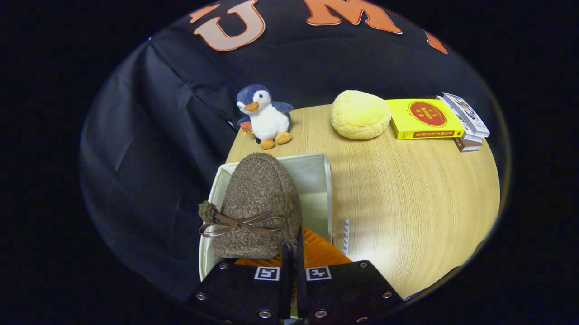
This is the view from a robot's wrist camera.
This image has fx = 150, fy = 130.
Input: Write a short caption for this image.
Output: A robot gripper and a brown slipper at a table with plush toys.
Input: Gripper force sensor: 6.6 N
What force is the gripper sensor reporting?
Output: The gripper force sensor reads 6.6 N.
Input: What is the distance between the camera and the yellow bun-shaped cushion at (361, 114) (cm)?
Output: Around 30.3 cm.
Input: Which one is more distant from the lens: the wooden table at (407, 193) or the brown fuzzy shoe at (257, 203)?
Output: The wooden table.
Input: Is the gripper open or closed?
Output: Mostly closed
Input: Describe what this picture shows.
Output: A gripper is at a brown fuzzy slipper with a bow over a pale bin, on a light wooden table with a plush penguin, a soft yellow object and some boxes or books.
